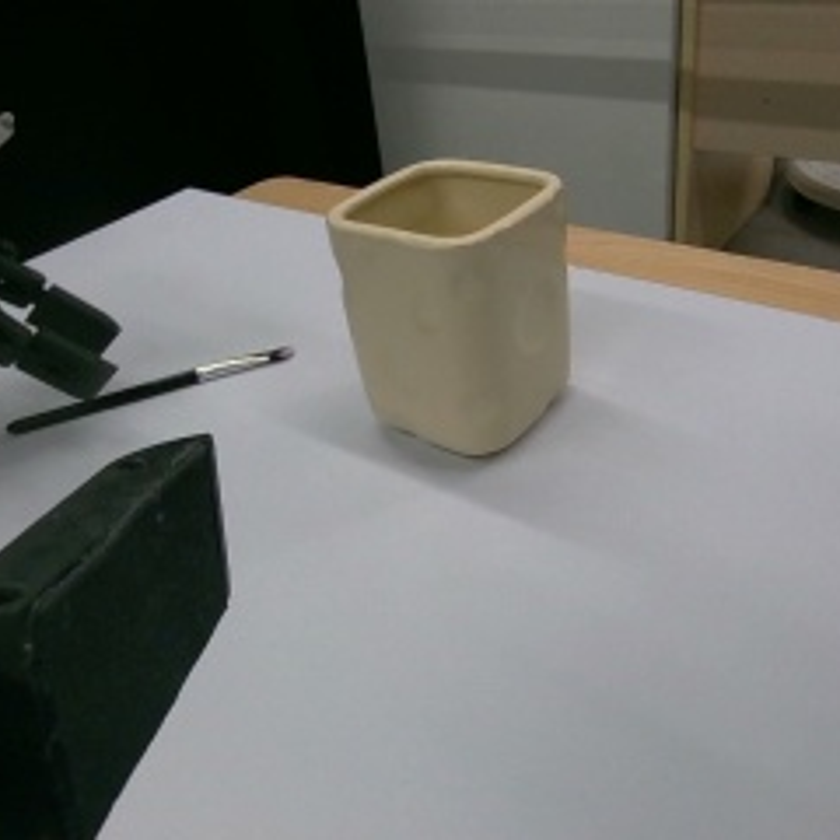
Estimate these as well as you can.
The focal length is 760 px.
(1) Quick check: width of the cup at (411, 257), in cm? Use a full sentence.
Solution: Side to side, the width of the cup at (411, 257) is about 9.3 cm.
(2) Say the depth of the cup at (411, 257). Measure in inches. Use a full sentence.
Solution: The z-distance from the camera to the cup at (411, 257) is 11.2 in.
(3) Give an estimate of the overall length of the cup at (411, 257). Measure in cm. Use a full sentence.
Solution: In real life, the cup at (411, 257) is about 13.2 cm long.
